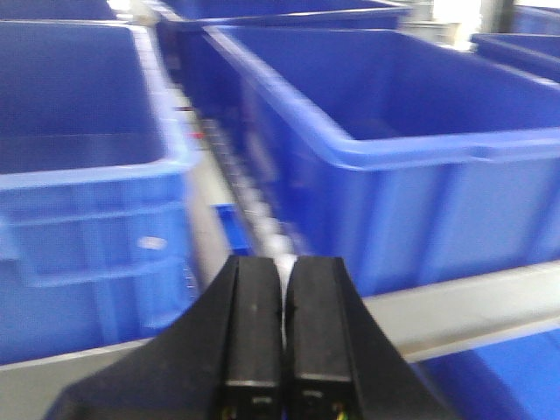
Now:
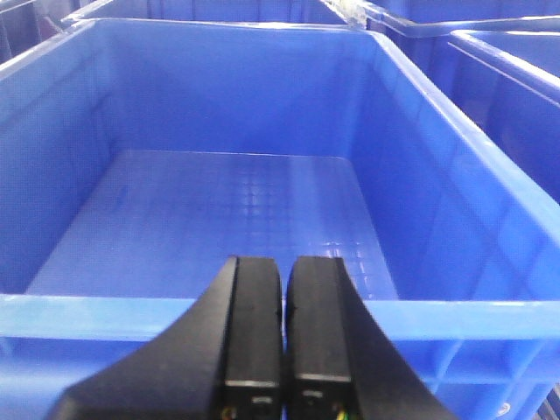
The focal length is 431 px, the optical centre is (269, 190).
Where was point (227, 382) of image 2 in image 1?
on the gripper
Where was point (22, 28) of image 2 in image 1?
out of view
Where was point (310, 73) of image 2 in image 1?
[90, 61]
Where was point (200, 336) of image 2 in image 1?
on the gripper
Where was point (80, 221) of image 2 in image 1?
out of view
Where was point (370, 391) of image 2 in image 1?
on the gripper
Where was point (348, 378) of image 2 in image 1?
on the gripper
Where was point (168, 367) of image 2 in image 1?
on the gripper
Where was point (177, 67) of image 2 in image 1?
out of view
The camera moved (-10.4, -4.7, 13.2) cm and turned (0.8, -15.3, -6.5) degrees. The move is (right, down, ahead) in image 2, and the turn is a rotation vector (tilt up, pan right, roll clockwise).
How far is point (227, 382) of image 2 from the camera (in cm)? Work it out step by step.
In image 1: it moves with the camera, so can't triangulate
Depth by eye ≈ 7.4 cm
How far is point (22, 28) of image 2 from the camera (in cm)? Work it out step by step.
In image 1: out of view, so can't triangulate
Depth by eye ≈ 72.7 cm
